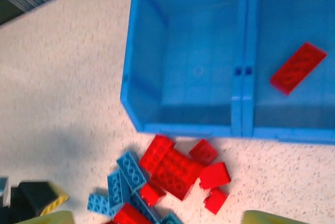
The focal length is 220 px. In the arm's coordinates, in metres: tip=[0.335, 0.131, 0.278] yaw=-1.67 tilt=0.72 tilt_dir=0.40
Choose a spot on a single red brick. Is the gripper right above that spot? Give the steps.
Single red brick: pixel (298, 67)
Where the gripper would land: (226, 186)
Gap right in the image ≈ 0.106 m
Gap up in the image ≈ 0.156 m
Image right, in the arm's axes = (cos(yaw), sin(yaw)) = (cos(-1.67), sin(-1.67)) = (-0.099, -0.995)
Image up, in the arm's axes = (-sin(yaw), cos(yaw)) = (0.995, -0.099)
Move = gap right × image right + gap up × image up = 0.106 × (-0.099, -0.995) + 0.156 × (0.995, -0.099) = (0.145, -0.121) m
New position = tip + move = (0.335, 0.131) + (0.145, -0.121) = (0.480, 0.010) m
Distance to move = √(0.145² + (-0.121)²) = 0.189 m
Lined up (within 0.02 m)? 0.189 ≥ 0.02, so no
